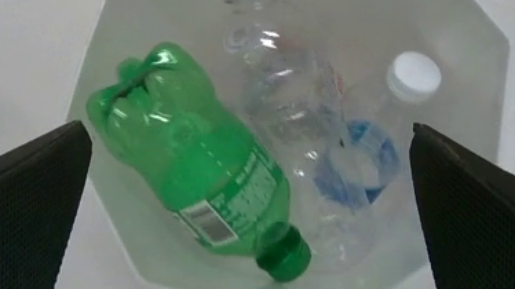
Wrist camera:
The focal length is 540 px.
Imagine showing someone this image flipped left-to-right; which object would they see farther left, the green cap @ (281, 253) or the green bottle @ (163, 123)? The green cap.
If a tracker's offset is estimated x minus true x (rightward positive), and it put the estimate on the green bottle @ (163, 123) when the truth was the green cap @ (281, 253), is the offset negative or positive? Negative.
